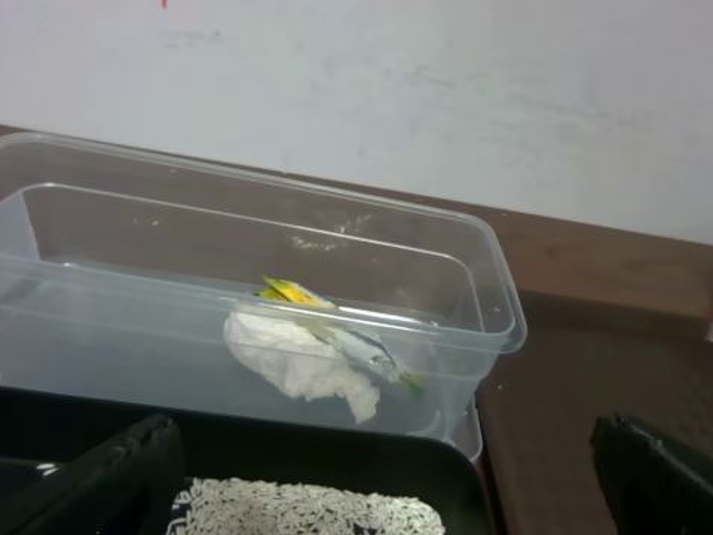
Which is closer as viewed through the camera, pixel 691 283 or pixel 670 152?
pixel 691 283

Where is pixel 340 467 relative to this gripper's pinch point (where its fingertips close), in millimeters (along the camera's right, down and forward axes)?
(-13, 70, 156)

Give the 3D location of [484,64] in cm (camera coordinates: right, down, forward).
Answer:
(14.5, -22.8, 53.3)

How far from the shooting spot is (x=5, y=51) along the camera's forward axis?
53.6 centimetres

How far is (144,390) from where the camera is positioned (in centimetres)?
27.2

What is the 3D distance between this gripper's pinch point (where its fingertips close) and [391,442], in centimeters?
16.0

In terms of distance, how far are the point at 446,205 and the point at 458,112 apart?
113mm

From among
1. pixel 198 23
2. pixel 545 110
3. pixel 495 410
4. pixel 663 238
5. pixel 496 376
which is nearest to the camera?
pixel 495 410

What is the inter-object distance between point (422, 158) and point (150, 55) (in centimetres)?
32.4

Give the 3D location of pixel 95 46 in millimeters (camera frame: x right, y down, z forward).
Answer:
(-279, -237, 532)

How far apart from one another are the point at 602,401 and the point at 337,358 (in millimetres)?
221

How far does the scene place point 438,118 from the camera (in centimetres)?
56.4

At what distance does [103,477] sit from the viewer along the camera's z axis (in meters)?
0.072

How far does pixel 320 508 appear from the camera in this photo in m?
0.244

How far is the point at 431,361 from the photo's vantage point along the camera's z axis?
0.806ft

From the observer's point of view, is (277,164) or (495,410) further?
(277,164)

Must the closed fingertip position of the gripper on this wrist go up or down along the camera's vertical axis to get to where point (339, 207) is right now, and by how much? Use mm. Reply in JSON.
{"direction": "up", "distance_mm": 75}

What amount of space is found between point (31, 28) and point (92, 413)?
0.482 meters

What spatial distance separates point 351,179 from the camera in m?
0.606

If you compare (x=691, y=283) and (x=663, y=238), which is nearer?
(x=691, y=283)

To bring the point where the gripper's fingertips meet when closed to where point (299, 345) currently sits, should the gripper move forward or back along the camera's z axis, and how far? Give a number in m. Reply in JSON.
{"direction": "forward", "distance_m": 0.149}

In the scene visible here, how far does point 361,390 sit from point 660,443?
0.649 ft

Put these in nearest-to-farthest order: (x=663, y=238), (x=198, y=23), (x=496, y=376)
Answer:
(x=496, y=376) → (x=198, y=23) → (x=663, y=238)

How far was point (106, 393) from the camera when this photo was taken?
0.901 ft

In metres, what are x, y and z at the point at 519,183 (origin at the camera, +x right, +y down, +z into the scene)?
(0.208, -0.107, 0.604)

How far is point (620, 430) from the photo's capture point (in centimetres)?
8.4

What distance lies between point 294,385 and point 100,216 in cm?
19.6
